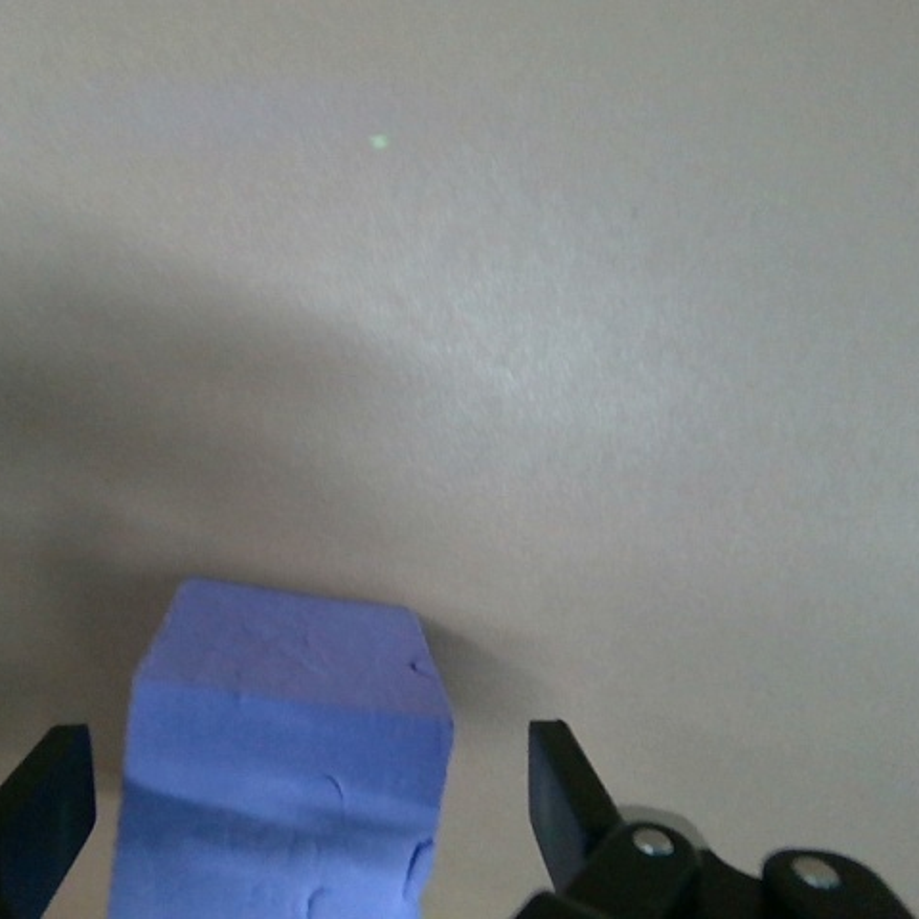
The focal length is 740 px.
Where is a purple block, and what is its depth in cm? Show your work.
Position in the image: (290, 738)
Endpoints: (126, 746), (442, 779)
Size in pixels = sqrt((442 - 126)^2 + (779 - 746)^2) = 318 px
Actual size: about 5.7 cm
Distance from the camera = focal length * actual size / size in pixels = 740 * 5.7 / 318 = 13.3 cm
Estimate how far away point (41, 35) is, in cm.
16.3
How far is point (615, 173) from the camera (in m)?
0.175
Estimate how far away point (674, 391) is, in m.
0.184
